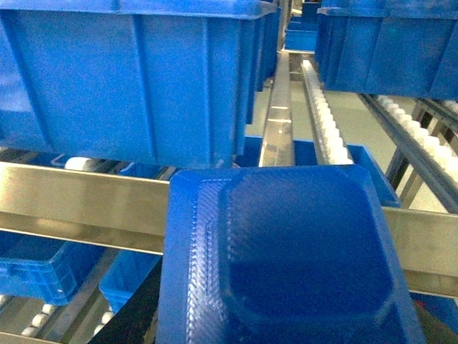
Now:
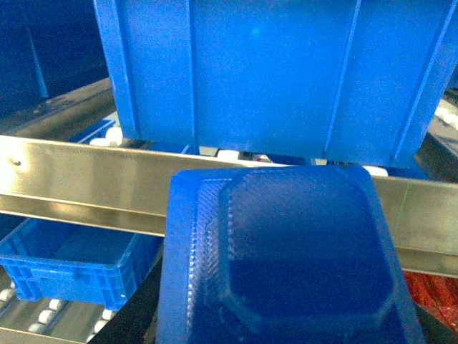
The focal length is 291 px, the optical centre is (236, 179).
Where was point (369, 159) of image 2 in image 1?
[194, 165]
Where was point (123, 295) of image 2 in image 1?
[60, 290]
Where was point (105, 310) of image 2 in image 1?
[45, 304]
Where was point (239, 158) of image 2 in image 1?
[89, 165]
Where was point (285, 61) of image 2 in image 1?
[97, 80]
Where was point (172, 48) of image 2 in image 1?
[3, 67]
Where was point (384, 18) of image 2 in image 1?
[164, 43]
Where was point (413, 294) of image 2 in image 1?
hidden
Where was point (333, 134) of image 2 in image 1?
[157, 143]
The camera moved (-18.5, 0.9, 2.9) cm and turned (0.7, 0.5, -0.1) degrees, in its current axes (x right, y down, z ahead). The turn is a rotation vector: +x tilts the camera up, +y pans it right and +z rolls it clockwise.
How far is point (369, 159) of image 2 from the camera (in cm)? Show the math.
In image 1: (194, 165)
Lens distortion: small
Corrected for the turn = (194, 165) rotated by (-0.7, -0.5, 0.1) degrees = (191, 168)
Parallax in x = 191 - 369 = -178 px
Pixels from centre = 191 - 236 = -45 px
Depth = (focal length * move right - pixels from centre * move ahead) / parallax = (291 * (-18.5) - (-45) * 2.9) / (-178) = (-5383.5 - (-130.5)) / (-178) = -5253 / (-178) = 29.5 cm
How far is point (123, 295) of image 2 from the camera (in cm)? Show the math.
In image 1: (60, 290)
Lens distortion: small
Corrected for the turn = (60, 290) rotated by (-0.7, -0.5, 0.1) degrees = (55, 294)
Parallax in x = 55 - 123 = -68 px
Pixels from centre = 55 - 236 = -181 px
Depth = (focal length * move right - pixels from centre * move ahead) / parallax = (291 * (-18.5) - (-181) * 2.9) / (-68) = (-5383.5 - (-524.9)) / (-68) = -4858.6 / (-68) = 71.5 cm
